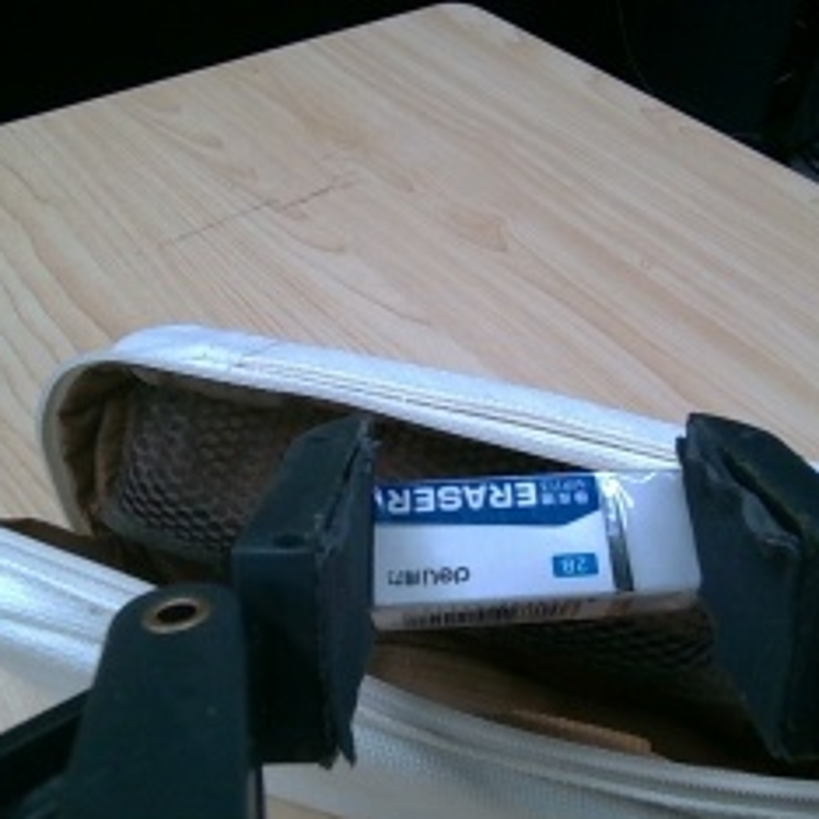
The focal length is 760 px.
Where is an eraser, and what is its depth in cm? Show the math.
Location: (523, 526)
Endpoints: (530, 478), (537, 621)
Size in pixels = sqrt((537 - 530)^2 + (621 - 478)^2) = 143 px
Physical size: about 1.9 cm
Depth = focal length * physical size / size in pixels = 760 * 1.9 / 143 = 10.1 cm
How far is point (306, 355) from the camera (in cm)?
17.0
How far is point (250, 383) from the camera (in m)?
0.157
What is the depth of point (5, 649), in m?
0.129
